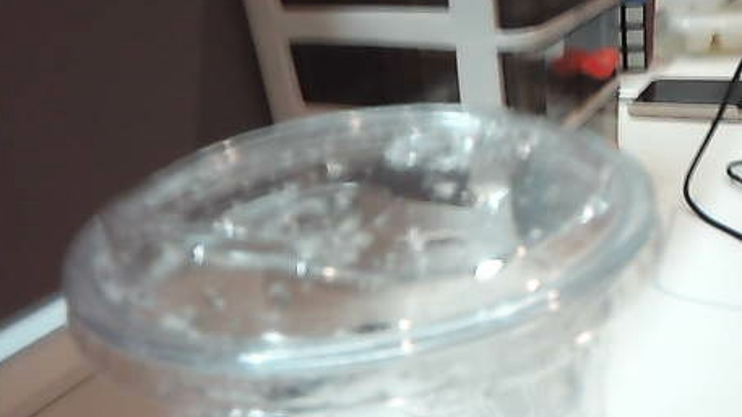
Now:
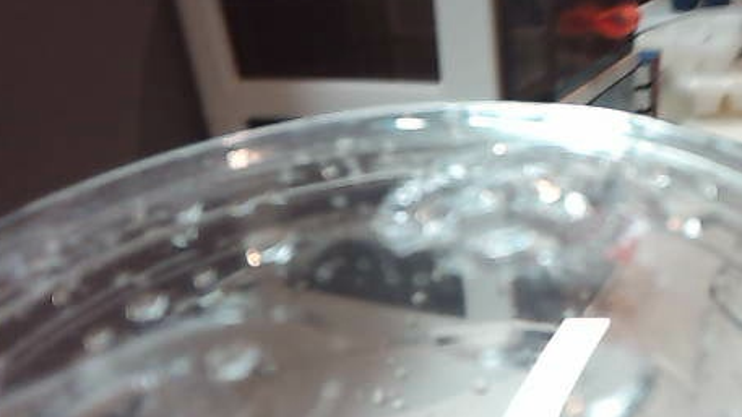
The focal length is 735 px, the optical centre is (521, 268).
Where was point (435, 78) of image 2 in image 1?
[446, 7]
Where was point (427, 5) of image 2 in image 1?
out of view
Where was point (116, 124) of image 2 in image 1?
[183, 47]
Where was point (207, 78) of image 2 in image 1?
[254, 11]
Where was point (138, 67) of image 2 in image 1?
[200, 0]
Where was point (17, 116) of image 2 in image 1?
[109, 37]
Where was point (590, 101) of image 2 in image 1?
[574, 30]
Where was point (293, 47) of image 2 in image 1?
out of view
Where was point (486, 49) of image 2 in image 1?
out of view
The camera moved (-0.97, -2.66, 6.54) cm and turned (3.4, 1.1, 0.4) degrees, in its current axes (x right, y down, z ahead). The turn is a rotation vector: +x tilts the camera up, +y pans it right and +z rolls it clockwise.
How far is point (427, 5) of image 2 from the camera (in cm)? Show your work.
Match in image 1: out of view, so can't triangulate
Estimated depth ≈ 25.6 cm
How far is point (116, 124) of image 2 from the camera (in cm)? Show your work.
Match in image 1: (183, 47)
Lens distortion: small
With the camera's turn undone = (183, 47) rotated by (-3.4, -1.1, -0.4) degrees = (170, 94)
Disparity in x = 170 − 116 = 54 px
Pixels from centre = 170 − 521 = -351 px
Depth = (focal length × move right − pixels from centre × move ahead) / disparity = (735 × (-0.97) − (-351) × 6.54) / 54 = (-712.95 − (-2295.54)) / 54 = 1582.59 / 54 = 29.3 cm
